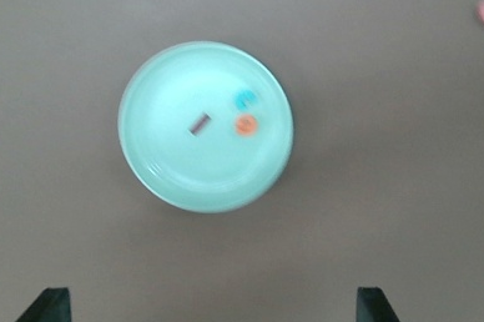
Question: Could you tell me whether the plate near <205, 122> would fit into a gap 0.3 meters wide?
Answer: Yep

